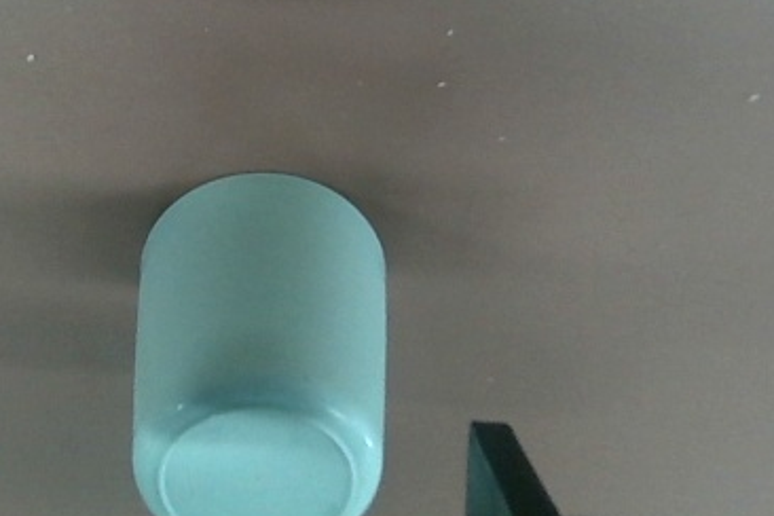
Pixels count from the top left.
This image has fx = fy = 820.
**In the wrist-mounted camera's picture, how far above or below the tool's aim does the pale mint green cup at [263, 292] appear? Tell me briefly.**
About 0.02 metres up.

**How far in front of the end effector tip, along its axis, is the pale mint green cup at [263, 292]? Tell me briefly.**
Looks like 0.04 metres.

